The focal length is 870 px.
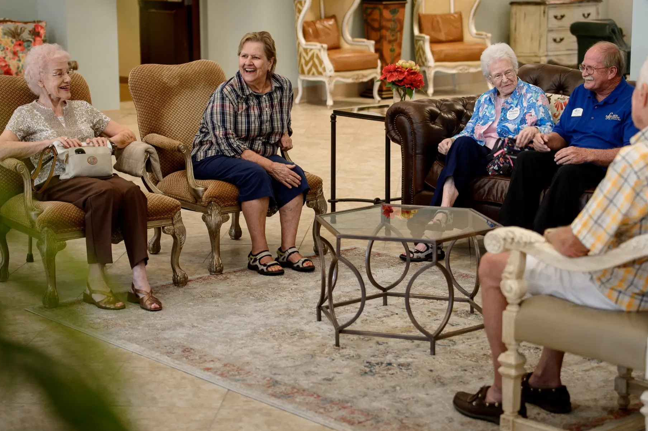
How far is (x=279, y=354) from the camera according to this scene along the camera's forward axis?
3270mm

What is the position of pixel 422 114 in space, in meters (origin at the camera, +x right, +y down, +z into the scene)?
(0.52, -0.53, 4.58)

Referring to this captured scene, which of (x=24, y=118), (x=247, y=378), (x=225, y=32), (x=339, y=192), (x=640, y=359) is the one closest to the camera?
(x=640, y=359)

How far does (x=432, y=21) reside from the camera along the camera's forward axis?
37.3 feet

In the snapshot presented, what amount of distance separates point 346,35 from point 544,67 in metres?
6.04

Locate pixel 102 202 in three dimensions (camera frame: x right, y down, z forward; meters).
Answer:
(-0.93, -0.06, 3.68)

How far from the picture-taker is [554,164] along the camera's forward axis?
423 centimetres

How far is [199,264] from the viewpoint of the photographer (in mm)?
4486

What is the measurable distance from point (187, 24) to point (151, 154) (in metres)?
7.08

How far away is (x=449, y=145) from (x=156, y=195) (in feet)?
4.95

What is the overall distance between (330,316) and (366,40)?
7717mm

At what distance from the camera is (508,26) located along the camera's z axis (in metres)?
12.7

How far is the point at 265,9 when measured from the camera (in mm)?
10340

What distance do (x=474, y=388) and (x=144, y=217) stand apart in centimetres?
167

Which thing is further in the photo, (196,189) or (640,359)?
(196,189)

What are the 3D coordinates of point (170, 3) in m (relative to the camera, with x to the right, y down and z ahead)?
(-1.93, -2.67, 10.93)

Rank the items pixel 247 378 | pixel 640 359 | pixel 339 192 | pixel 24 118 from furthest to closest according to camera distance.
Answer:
pixel 339 192 > pixel 24 118 > pixel 247 378 > pixel 640 359

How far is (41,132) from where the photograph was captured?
3.91 metres

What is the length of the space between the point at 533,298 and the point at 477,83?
10344mm

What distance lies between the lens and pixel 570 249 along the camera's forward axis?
221 centimetres

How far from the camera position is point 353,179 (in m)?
6.50

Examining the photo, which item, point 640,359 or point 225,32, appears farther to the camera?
point 225,32

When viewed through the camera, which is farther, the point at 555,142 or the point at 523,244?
the point at 555,142
